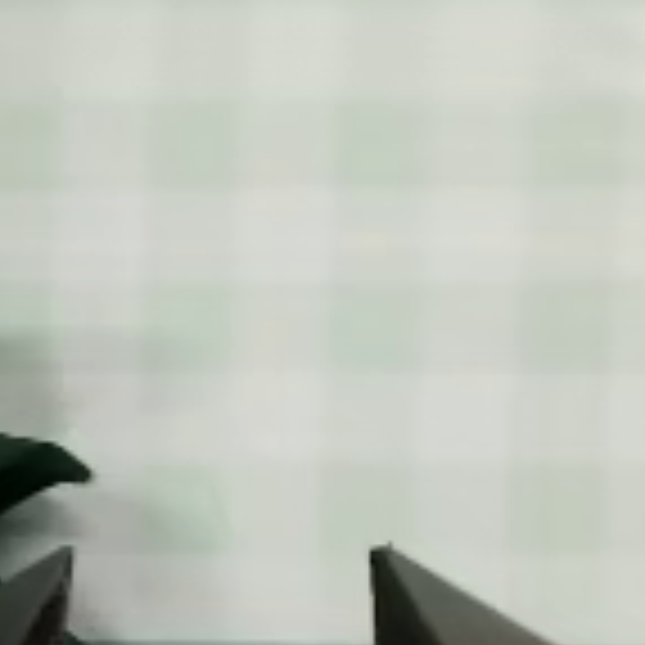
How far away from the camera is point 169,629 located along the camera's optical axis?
1.458 ft

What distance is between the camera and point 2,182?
0.45 m

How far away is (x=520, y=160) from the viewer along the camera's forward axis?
18.09 inches

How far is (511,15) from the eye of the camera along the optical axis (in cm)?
46.2

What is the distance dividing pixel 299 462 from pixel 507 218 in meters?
0.14

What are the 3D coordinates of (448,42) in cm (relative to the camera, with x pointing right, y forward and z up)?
(5.3, 46.0, 12.0)

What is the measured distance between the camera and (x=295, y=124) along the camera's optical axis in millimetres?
456

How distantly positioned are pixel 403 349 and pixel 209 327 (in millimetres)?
85

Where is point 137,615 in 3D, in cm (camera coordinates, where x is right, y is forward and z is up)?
(-8.1, 44.4, -12.9)

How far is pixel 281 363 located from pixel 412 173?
0.10 meters

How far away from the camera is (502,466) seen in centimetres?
45.4

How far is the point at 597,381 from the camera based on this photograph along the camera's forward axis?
0.46 meters

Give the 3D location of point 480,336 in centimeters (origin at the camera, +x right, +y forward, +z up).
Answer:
(6.8, 45.6, -0.6)

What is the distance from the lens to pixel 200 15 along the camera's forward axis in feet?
1.50

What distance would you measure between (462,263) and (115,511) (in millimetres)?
186

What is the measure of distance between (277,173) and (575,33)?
13.9 cm

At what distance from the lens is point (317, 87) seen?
457 mm
